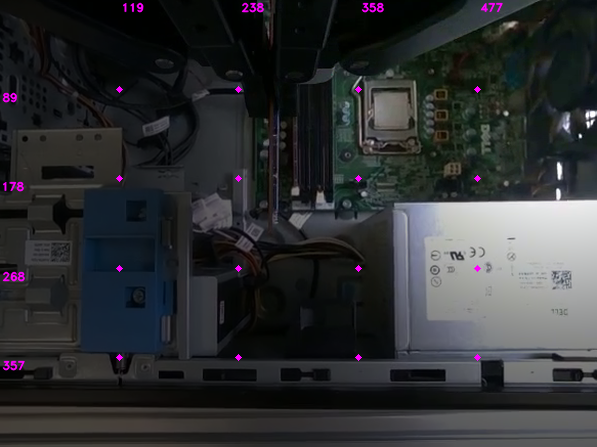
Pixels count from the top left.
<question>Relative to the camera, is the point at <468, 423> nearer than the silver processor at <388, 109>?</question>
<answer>yes</answer>
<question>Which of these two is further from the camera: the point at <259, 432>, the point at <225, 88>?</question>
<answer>the point at <225, 88></answer>
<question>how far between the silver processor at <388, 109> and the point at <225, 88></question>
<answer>roughly 0.145 m</answer>
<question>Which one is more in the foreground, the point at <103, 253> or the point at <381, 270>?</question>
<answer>the point at <103, 253></answer>
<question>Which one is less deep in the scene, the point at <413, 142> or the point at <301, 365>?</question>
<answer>the point at <301, 365></answer>
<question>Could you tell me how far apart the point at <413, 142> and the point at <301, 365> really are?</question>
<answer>roughly 0.232 m</answer>
